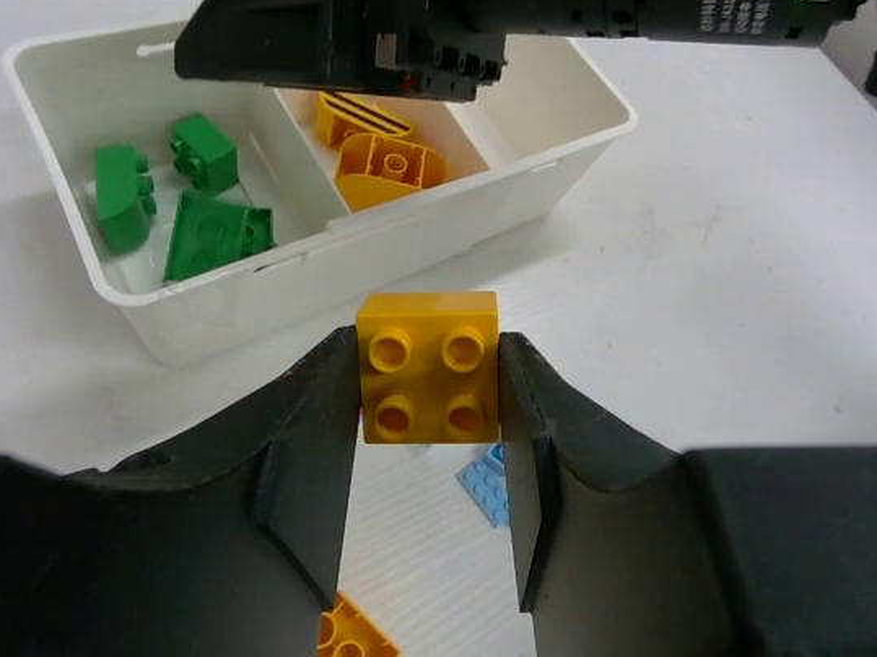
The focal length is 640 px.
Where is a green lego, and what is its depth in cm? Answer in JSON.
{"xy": [127, 210], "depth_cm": 31.2}
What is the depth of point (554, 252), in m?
0.419
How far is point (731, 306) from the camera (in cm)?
44.0
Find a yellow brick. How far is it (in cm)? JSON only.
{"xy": [427, 343], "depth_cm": 13.6}
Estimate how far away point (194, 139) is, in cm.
34.1
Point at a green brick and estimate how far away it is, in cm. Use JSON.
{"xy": [218, 233], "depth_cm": 32.9}
